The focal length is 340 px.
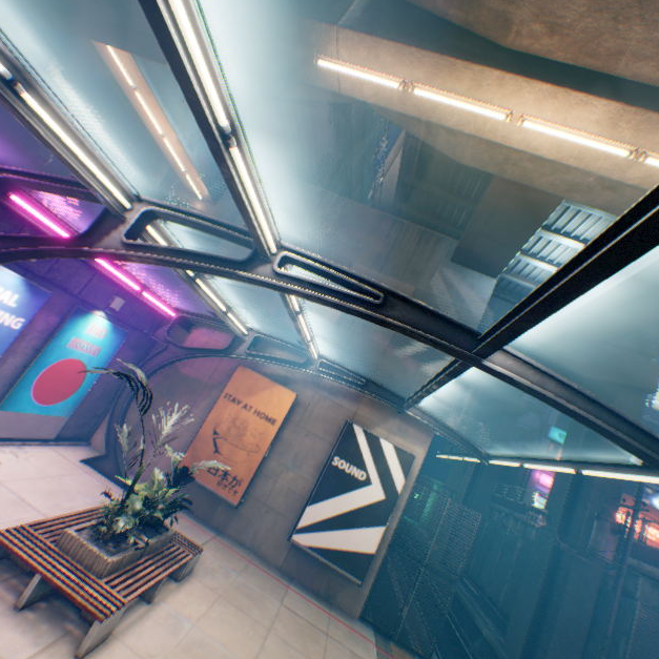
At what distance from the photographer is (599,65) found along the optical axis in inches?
250

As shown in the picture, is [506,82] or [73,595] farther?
[506,82]

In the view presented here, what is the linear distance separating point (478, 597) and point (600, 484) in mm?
13544

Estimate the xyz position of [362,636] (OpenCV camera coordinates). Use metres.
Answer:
(1.00, 9.38, 10.20)

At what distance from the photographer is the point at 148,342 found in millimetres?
14183

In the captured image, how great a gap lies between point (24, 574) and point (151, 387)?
8383 millimetres

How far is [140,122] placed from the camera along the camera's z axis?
20.4 meters

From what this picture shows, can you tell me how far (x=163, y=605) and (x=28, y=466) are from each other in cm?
604

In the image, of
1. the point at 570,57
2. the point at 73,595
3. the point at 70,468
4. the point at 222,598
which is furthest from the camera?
the point at 70,468

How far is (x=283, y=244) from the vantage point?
5615 mm

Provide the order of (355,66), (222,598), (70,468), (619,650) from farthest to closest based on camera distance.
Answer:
(619,650) → (70,468) → (222,598) → (355,66)

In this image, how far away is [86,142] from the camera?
193 inches

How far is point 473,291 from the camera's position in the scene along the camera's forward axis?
14595 millimetres

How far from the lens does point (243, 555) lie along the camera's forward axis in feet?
36.8

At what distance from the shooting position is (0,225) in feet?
25.7

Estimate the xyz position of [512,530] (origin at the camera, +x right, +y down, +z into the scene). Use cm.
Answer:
(1327, 1456, 2425)

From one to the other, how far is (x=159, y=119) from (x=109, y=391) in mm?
12902

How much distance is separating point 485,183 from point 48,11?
1696 cm

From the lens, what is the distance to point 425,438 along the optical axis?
12764 mm

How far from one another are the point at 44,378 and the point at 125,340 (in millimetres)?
2825

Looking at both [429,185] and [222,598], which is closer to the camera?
[222,598]

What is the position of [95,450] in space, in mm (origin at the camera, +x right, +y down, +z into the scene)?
(-9212, 4757, 13206)

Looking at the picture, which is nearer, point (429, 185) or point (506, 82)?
point (506, 82)
